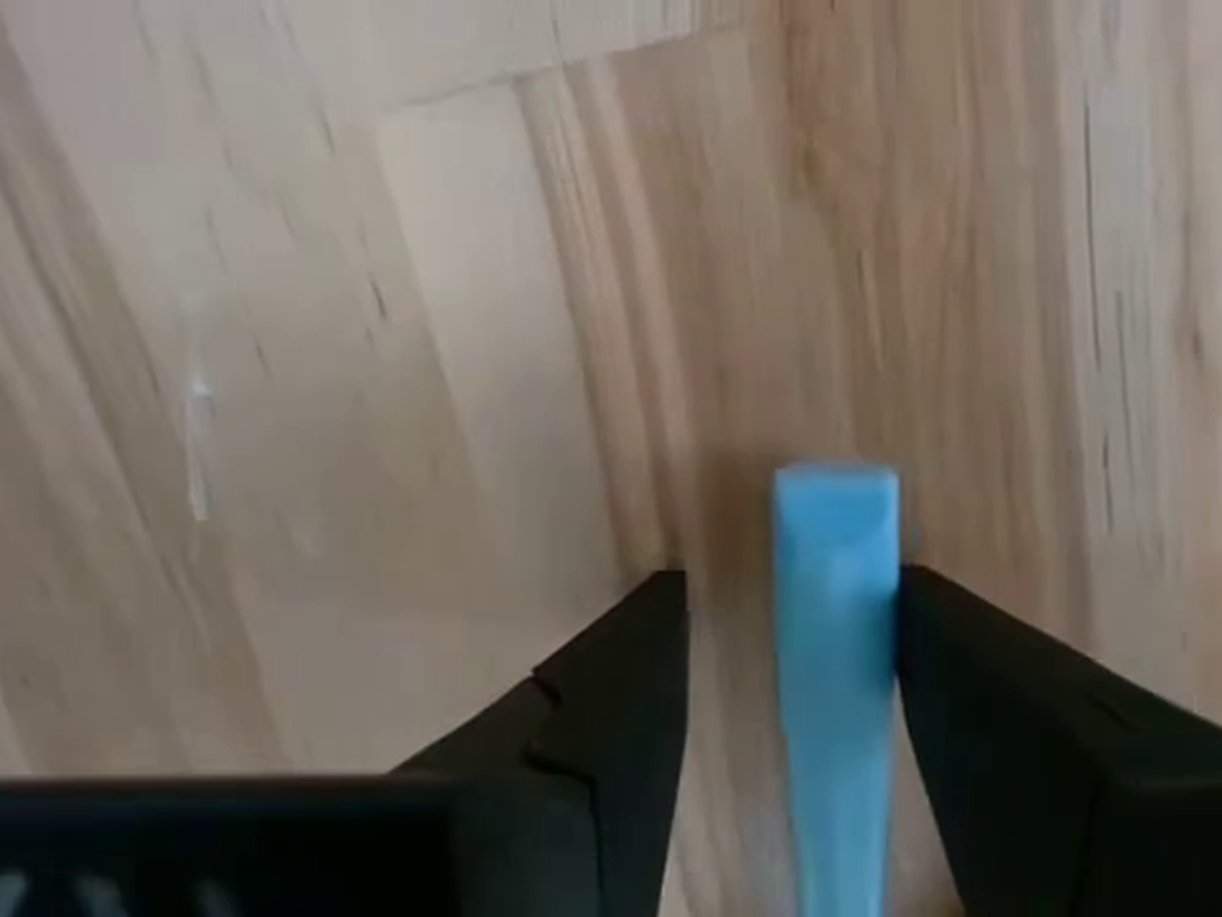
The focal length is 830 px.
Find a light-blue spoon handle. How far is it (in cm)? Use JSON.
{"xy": [838, 551], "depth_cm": 8.8}
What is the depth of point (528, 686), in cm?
7.1
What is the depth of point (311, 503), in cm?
9.4
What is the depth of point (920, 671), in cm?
9.2
